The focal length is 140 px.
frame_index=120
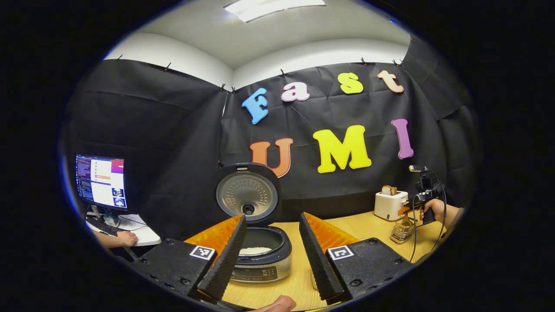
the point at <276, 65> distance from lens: 51 inches
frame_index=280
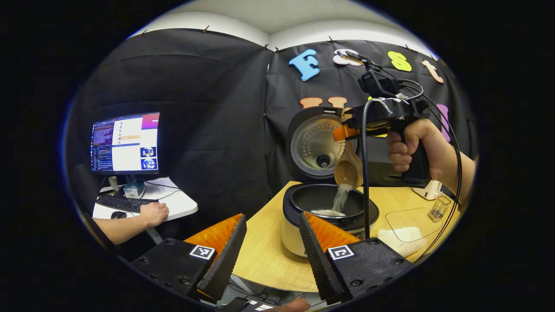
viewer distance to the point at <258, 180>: 41 inches
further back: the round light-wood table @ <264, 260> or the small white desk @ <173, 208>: The small white desk
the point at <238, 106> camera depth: 34 inches
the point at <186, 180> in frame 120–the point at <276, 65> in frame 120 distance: 65 inches
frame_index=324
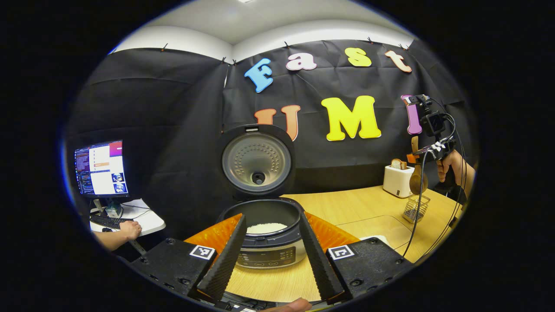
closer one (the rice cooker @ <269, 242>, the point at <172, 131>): The rice cooker @ <269, 242>
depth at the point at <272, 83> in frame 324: 32 inches
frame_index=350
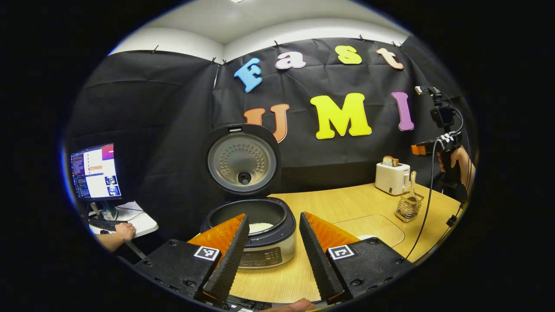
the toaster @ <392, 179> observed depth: 17 inches
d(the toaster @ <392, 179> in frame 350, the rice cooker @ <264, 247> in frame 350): 23 inches
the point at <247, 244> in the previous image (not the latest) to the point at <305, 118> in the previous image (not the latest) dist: 29 inches
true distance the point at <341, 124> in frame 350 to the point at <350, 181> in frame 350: 14 inches
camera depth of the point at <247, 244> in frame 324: 7 inches
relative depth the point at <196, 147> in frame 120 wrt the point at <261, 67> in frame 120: -20 inches
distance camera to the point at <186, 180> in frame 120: 31 inches
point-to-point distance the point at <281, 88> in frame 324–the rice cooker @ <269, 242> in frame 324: 36 inches
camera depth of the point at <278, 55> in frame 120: 53 inches
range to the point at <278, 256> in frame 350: 8 inches
